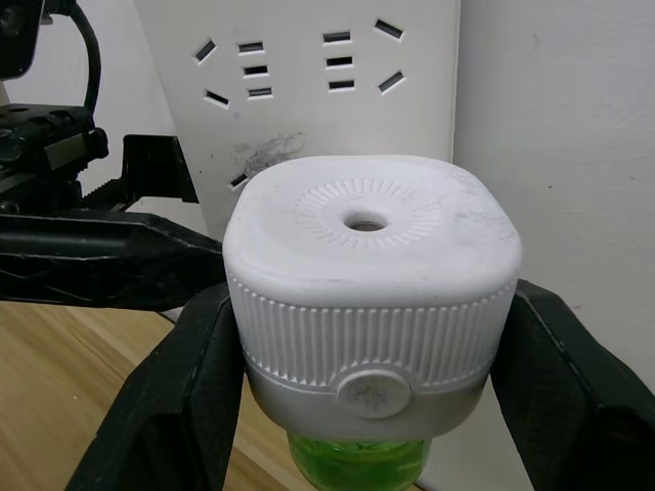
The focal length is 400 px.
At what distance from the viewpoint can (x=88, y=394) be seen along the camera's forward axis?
340mm

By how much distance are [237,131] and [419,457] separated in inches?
3.93

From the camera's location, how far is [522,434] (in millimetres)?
74

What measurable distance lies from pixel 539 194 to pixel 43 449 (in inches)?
14.86

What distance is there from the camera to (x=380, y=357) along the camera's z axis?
6.7 centimetres

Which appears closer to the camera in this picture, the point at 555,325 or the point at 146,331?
the point at 555,325

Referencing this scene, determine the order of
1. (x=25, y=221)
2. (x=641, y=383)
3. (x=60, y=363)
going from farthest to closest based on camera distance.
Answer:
(x=60, y=363)
(x=25, y=221)
(x=641, y=383)

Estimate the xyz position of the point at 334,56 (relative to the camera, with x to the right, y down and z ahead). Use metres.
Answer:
(0.002, -0.051, 0.104)

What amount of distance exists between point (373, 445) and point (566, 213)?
13.0cm

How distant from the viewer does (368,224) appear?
0.084 m

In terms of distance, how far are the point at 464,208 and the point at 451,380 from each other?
0.033 meters

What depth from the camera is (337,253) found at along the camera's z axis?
0.068m

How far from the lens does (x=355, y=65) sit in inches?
4.14

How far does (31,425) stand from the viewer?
0.318 meters

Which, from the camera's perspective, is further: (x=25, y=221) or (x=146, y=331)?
(x=146, y=331)

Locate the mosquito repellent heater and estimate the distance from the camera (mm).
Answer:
(370, 281), 62 mm

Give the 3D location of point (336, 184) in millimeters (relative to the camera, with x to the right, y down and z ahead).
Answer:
(2, -15, 92)

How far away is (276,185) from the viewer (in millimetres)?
91
